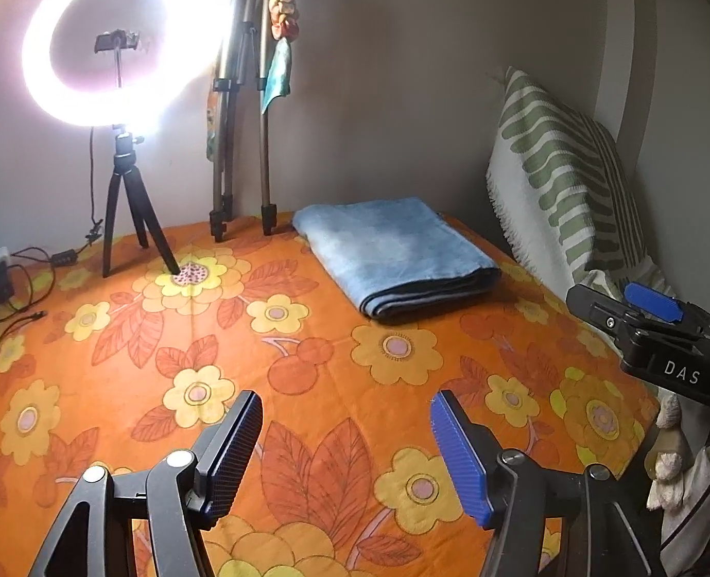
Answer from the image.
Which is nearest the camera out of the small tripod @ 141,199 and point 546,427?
point 546,427
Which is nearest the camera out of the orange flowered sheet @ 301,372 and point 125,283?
the orange flowered sheet @ 301,372
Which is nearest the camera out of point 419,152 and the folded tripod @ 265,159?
the folded tripod @ 265,159
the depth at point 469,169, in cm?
Close to 69.7 cm.
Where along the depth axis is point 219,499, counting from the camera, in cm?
I'd estimate 6.2 cm.
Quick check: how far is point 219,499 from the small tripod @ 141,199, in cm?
39.6 cm or so.
